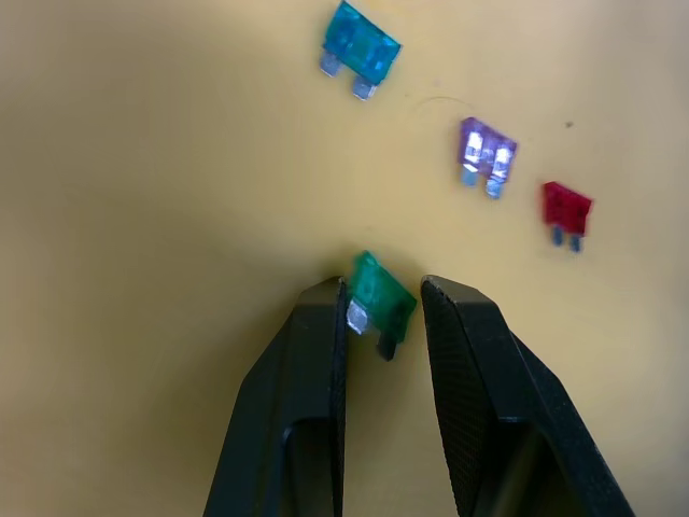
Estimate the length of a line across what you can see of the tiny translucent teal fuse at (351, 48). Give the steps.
Physical size ≈ 1.6 cm
Edge pixels: (328, 31), (385, 74)
Size in the image = sqrt((385 - 328)^2 + (74 - 31)^2) = 71 px
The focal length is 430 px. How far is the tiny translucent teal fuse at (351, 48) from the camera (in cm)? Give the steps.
Depth = focal length * physical size / size in the image = 430 * 1.6 / 71 = 9.7 cm
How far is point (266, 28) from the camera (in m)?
0.093
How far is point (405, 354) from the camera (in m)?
0.093
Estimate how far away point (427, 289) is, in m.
0.093
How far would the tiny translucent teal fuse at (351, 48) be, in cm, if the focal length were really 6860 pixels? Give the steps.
Depth = focal length * physical size / size in the image = 6860 * 1.6 / 71 = 154.6 cm
